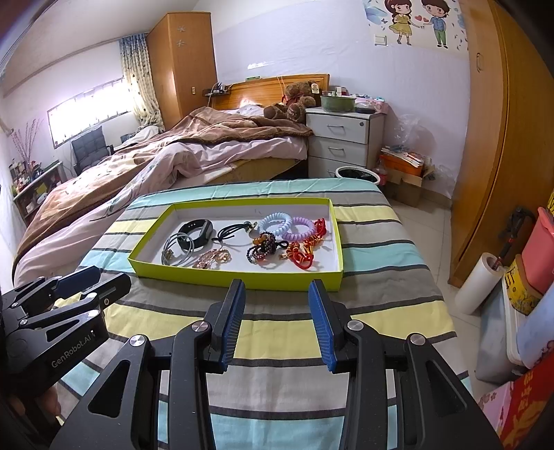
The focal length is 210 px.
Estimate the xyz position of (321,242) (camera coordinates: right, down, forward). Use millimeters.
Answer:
(64, 14, 292)

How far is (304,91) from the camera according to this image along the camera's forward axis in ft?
4.113

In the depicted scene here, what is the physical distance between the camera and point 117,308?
0.708 feet

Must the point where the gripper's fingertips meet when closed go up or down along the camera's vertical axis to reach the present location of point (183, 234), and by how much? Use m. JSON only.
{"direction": "up", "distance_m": 0.033}

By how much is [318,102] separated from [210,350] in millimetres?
1556

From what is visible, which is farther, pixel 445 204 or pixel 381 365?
pixel 445 204

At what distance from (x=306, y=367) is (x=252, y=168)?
3.263ft

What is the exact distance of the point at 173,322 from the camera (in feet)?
0.678

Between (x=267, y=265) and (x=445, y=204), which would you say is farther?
(x=445, y=204)

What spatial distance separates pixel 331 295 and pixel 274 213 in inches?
6.37

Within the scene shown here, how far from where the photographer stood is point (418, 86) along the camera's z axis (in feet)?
3.045

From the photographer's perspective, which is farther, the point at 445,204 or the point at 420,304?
the point at 445,204

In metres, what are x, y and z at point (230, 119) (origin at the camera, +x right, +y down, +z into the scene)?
(-0.337, -0.840, 1.405)

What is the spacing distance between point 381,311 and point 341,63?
1.737 metres

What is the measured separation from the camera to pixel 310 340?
184mm

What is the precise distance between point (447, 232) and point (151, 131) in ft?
10.225

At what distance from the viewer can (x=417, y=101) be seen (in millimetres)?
996

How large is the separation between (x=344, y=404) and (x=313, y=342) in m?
0.070

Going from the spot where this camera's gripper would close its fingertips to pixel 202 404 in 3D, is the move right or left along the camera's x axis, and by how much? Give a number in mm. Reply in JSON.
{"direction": "left", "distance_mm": 22}

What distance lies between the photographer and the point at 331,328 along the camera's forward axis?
0.250ft

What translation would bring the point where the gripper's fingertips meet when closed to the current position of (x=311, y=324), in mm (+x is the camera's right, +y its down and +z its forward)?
(35, 56, 69)

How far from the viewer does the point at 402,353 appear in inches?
2.40

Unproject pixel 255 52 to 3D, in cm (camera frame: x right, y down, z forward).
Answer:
(-20.2, -181.1, 157.3)

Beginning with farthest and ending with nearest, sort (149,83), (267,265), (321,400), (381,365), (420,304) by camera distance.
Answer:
(149,83) > (267,265) > (420,304) > (321,400) > (381,365)

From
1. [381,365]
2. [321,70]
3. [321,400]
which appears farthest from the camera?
[321,70]

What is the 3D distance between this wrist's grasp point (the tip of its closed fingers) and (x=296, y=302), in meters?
0.102

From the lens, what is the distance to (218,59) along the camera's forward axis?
6.081 feet
